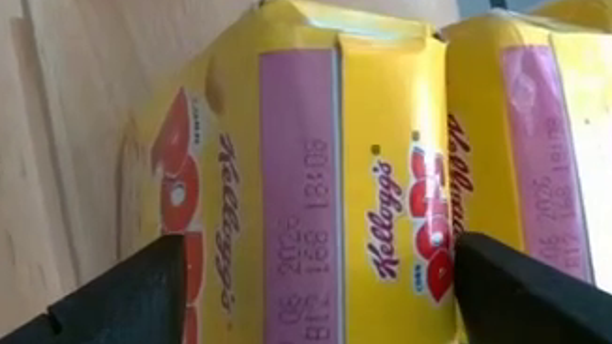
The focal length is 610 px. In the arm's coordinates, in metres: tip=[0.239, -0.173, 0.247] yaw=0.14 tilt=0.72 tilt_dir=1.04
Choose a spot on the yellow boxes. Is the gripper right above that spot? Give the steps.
Yellow boxes: pixel (318, 237)
Going straight down, the gripper lands at: (330, 256)
Error right in the image ≈ -0.011 m
Error up in the image ≈ 0.003 m
Image right, in the arm's axes = (cos(yaw), sin(yaw)) = (cos(0.14), sin(0.14)) = (0.990, 0.140)
Image up, in the arm's axes = (-sin(yaw), cos(yaw)) = (-0.140, 0.990)
Move = error right × image right + error up × image up = -0.011 × (0.990, 0.140) + 0.003 × (-0.140, 0.990) = (-0.011, 0.001) m
New position = tip + move = (0.239, -0.173) + (-0.011, 0.001) = (0.228, -0.172) m
Length of the move = √((-0.011)² + 0.001²) = 0.011 m
Lined up (within 0.02 m)? 0.011 < 0.02, so yes
